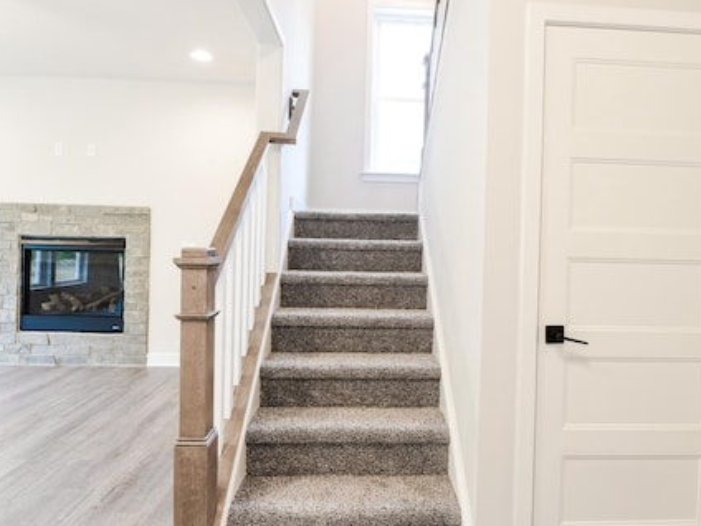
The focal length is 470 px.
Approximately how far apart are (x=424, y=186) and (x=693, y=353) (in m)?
1.91

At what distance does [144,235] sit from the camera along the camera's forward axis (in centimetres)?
473

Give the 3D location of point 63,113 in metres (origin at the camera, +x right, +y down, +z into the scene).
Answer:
(-2.79, -1.48, 4.74)

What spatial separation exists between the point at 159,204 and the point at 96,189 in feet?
2.06

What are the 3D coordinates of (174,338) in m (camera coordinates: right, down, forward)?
(-1.66, 0.70, 4.71)

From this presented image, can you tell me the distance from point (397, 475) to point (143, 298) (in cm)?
348

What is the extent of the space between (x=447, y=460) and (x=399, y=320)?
738 millimetres

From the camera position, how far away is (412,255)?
309 cm

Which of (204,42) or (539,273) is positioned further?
(204,42)

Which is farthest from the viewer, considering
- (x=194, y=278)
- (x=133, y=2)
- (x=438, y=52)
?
(x=133, y=2)

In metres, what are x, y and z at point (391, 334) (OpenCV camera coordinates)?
(0.23, 0.38, 2.56)

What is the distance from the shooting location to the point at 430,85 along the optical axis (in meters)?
3.18

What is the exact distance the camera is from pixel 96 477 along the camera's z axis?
8.79 ft

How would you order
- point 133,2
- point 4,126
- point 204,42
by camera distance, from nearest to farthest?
point 133,2, point 204,42, point 4,126

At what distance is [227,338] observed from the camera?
1.99 metres

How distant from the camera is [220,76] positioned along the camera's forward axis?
177 inches

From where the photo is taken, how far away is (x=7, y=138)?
480cm

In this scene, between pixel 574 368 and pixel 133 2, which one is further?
pixel 133 2

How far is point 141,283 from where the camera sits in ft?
15.5

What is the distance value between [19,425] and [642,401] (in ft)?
12.2

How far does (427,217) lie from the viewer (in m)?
3.03

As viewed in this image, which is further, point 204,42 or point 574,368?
point 204,42

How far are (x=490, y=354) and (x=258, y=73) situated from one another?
6.94 ft
